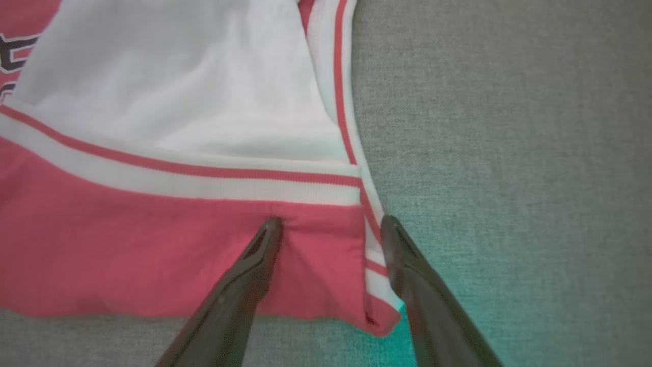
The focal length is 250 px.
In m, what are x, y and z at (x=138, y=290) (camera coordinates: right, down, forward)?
(-0.072, 0.033, 0.094)

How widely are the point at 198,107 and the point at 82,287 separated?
0.086 m

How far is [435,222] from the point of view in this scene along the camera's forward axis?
102 millimetres

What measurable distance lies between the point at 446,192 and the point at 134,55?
15.0 cm

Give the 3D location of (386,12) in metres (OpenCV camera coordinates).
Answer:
(0.030, -0.095, 0.123)

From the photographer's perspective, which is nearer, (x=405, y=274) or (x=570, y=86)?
(x=405, y=274)

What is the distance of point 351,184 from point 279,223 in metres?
0.032

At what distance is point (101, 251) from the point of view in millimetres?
98

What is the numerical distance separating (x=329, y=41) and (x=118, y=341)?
15.8 cm

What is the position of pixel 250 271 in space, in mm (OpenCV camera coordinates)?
(-24, 21, 78)

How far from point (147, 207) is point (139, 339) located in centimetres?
5.4

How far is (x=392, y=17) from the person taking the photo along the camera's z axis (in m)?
0.122

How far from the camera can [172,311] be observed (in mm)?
95

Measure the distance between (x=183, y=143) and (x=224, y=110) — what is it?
0.022 meters

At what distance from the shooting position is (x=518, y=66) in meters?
0.114

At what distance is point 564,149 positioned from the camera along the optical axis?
0.346 ft

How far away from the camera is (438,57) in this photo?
11.6 centimetres

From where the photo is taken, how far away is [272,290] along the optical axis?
96mm

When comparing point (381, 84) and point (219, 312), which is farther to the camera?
point (381, 84)

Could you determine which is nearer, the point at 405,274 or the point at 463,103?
the point at 405,274

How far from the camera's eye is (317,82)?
10.9cm
